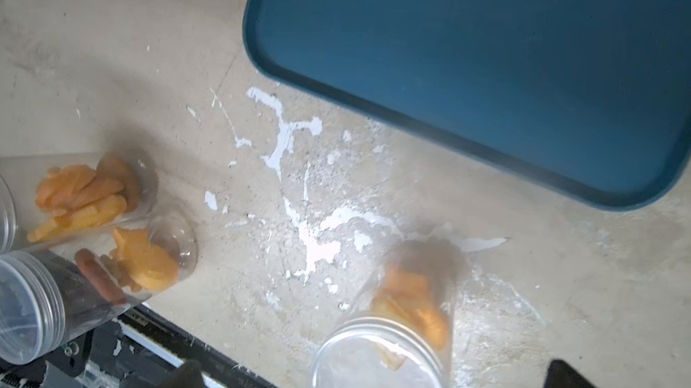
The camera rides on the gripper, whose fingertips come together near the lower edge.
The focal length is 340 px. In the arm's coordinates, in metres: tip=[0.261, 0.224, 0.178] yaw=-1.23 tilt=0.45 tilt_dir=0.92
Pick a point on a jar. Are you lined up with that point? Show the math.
Jar: at (48, 290)
Spot straight below the gripper: (432, 239)
Error right in the image ≈ -0.222 m
Error up in the image ≈ -0.021 m
Image right, in the arm's axes = (cos(yaw), sin(yaw)) = (cos(-1.23), sin(-1.23)) = (0.334, -0.942)
Image up, in the arm's axes = (-sin(yaw), cos(yaw)) = (0.942, 0.334)
Move = error right × image right + error up × image up = -0.222 × (0.334, -0.942) + (-0.021) × (0.942, 0.334) = (-0.094, 0.202) m
Goal = tip + move = (0.261, 0.224) + (-0.094, 0.202) = (0.167, 0.426) m
Length of the move = √((-0.094)² + 0.202²) = 0.223 m
Lined up (within 0.02 m)? 0.223 ≥ 0.02, so no
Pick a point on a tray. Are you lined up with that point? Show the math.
Tray: at (535, 20)
Spot straight below the gripper: (432, 239)
Error right in the image ≈ 0.062 m
Error up in the image ≈ 0.139 m
Image right, in the arm's axes = (cos(yaw), sin(yaw)) = (cos(-1.23), sin(-1.23)) = (0.334, -0.942)
Image up, in the arm's axes = (-sin(yaw), cos(yaw)) = (0.942, 0.334)
Move = error right × image right + error up × image up = 0.062 × (0.334, -0.942) + 0.139 × (0.942, 0.334) = (0.152, -0.012) m
Goal = tip + move = (0.261, 0.224) + (0.152, -0.012) = (0.413, 0.212) m
Length of the move = √(0.152² + (-0.012)²) = 0.152 m
Lined up (within 0.02 m)? 0.152 ≥ 0.02, so no
